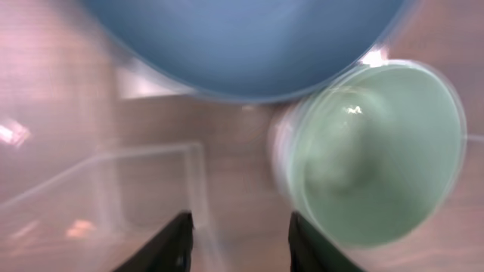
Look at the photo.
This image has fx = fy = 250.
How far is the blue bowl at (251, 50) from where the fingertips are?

124 mm

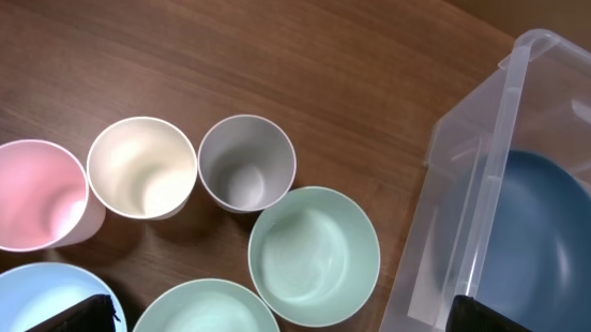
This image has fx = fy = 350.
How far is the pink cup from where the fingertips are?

286 mm

